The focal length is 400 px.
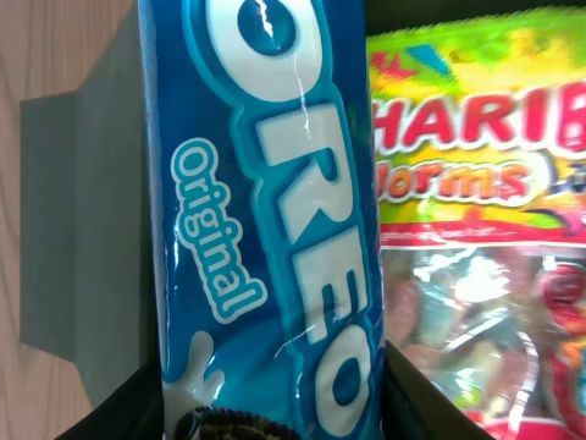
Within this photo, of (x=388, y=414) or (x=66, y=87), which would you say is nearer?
(x=388, y=414)

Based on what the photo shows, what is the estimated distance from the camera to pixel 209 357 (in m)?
0.064

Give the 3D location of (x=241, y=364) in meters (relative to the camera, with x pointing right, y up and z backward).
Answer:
(-0.008, -0.024, -0.064)

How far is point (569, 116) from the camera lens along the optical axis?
0.131 meters

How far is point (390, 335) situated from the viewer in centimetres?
15.3

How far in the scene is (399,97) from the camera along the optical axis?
158 mm

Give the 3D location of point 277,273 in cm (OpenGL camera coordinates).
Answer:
(-0.3, -0.9, -6.7)

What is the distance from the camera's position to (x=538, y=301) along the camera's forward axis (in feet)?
0.438

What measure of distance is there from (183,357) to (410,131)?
4.81 inches

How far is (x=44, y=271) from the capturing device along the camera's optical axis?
0.311 m

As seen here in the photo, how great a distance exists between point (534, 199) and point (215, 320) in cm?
11.8

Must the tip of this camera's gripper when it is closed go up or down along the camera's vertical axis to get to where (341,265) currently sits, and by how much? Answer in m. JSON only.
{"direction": "up", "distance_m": 0.026}

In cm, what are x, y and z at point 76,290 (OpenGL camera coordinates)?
(-16.3, -5.3, -28.9)

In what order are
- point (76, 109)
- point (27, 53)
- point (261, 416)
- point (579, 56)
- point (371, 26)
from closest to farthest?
point (261, 416) → point (579, 56) → point (371, 26) → point (76, 109) → point (27, 53)

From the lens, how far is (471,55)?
14.4 cm

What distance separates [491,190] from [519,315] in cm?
4.3

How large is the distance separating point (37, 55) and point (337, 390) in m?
0.367

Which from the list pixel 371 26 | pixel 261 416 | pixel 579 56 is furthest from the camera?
pixel 371 26

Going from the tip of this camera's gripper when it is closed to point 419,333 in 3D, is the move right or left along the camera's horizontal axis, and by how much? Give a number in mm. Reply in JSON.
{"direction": "right", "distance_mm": 51}

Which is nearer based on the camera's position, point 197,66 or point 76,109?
point 197,66

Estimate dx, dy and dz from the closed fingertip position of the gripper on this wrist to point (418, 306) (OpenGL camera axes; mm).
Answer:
(51, 2, -53)

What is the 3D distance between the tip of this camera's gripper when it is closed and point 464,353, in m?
0.081

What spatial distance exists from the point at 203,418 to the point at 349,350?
0.027 metres

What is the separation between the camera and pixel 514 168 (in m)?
0.136

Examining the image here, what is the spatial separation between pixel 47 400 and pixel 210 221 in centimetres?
34.5

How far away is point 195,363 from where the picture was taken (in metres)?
0.064

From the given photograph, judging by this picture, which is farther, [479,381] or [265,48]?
[479,381]
